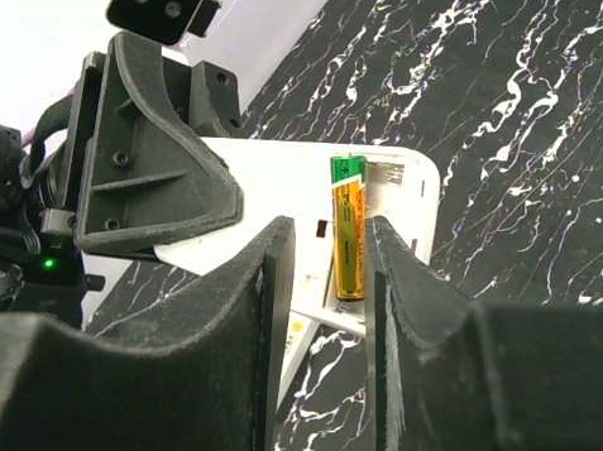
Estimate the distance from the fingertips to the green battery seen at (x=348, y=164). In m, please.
0.019
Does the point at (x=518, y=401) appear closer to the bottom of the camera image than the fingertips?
yes
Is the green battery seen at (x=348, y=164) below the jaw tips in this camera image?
no
